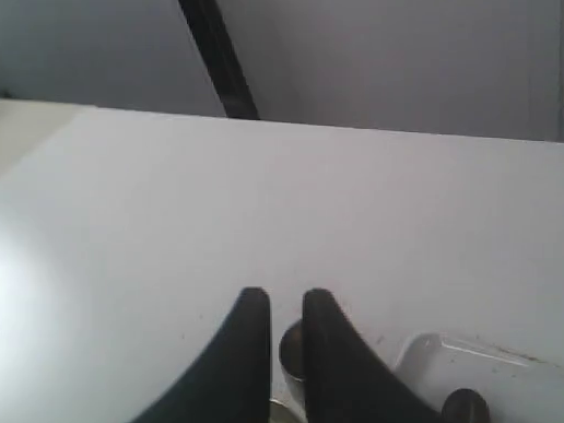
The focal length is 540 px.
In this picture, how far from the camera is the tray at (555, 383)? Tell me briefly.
Estimated at 49 cm.

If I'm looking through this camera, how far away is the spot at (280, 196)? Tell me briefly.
Roughly 83 cm from the viewpoint.

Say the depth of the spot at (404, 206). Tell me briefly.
It's 73 cm away.

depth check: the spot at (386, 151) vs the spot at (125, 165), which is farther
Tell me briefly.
That would be the spot at (125, 165).

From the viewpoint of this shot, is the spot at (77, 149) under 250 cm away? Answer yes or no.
yes

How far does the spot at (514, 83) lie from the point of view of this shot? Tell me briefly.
102 cm.

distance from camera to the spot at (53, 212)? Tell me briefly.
Maybe 101 cm.

